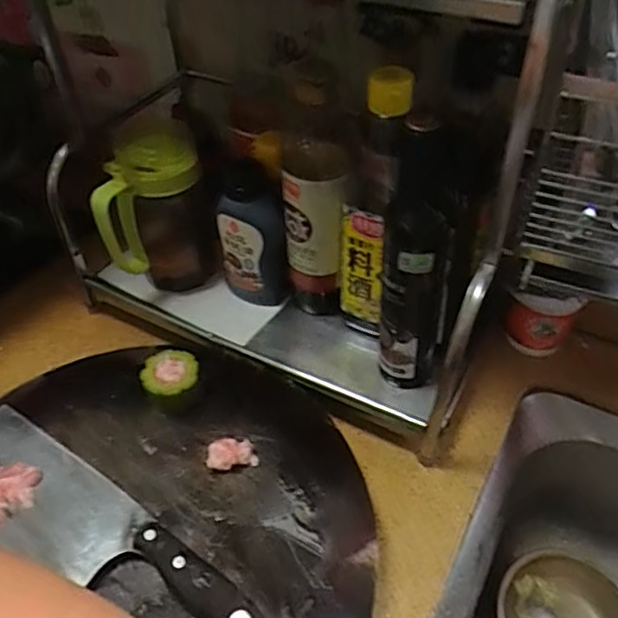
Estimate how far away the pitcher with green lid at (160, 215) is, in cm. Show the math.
Edge pixels: (141, 116), (173, 291)
True size ≈ 17.9 cm
Size in the image = √((173 - 141)² + (291 - 116)²) = 178 px
Focal length ≈ 600 px
Distance = focal length × true size / size in the image = 600 × 17.9 / 178 = 60.3 cm
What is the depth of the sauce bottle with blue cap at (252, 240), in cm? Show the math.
Edge pixels: (242, 158), (260, 306)
True size ≈ 14.4 cm
Size in the image = √((260 - 242)² + (306 - 158)²) = 149 px
Distance = focal length × true size / size in the image = 600 × 14.4 / 149 = 58.0 cm
